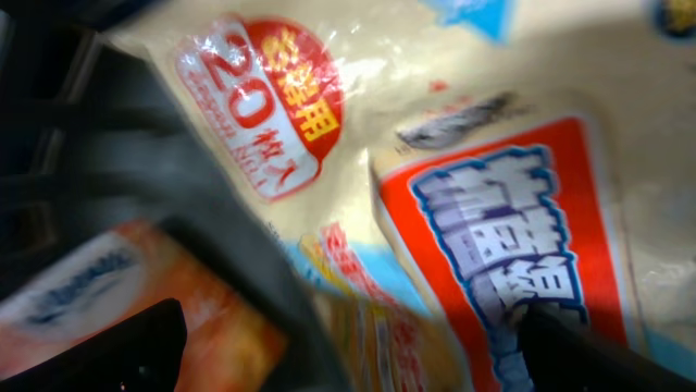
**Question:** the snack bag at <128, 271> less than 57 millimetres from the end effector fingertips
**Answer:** no

